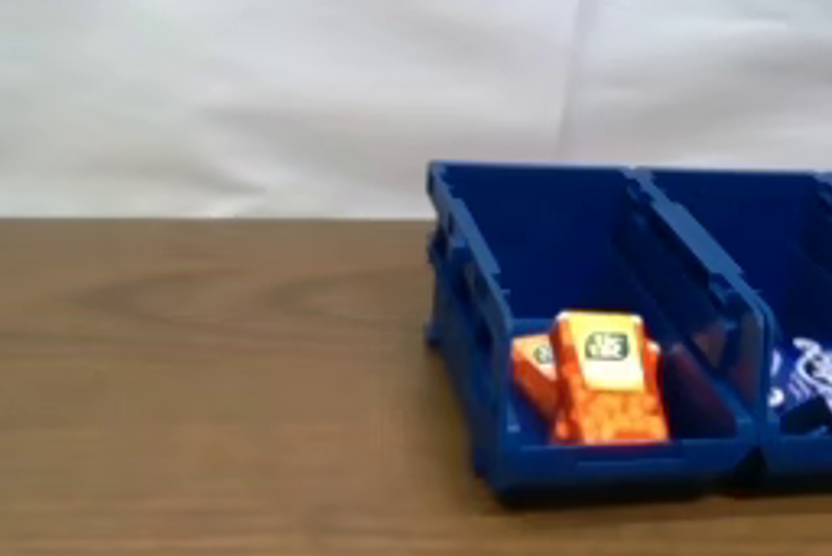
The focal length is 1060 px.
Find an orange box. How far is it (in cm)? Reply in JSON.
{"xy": [609, 359], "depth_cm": 41.2}
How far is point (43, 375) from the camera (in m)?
0.456
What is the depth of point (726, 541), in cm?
39.8
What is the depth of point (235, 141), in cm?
58.7
